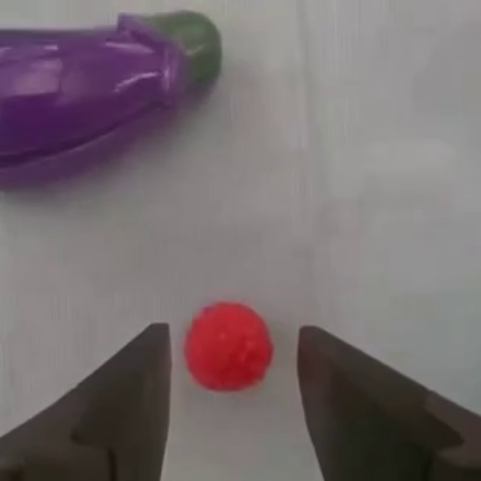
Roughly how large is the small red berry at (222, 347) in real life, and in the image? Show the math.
Real size ≈ 2.2 cm
Opposite edges: (185, 347), (272, 347)
Apparent size = 272 − 185 = 87 px
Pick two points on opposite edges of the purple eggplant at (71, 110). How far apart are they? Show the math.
Real size ≈ 3.1 cm
Opposite edges: (63, 31), (77, 170)
Apparent size = √((77 − 63)² + (170 − 31)²) = 140 px
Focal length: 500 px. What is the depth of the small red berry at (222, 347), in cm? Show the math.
Depth = focal length × real size / apparent size = 500 × 2.2 / 87 = 12.6 cm
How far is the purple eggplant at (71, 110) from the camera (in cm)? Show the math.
Depth = focal length × real size / apparent size = 500 × 3.1 / 140 = 11.1 cm
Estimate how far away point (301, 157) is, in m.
0.136
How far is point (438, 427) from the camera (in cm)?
6.4
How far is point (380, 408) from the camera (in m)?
0.072
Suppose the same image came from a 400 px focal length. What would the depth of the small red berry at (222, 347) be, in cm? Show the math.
Depth = focal length × real size / apparent size = 400 × 2.2 / 87 = 10.1 cm
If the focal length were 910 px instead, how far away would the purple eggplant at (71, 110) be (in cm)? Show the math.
Depth = focal length × real size / apparent size = 910 × 3.1 / 140 = 20.1 cm
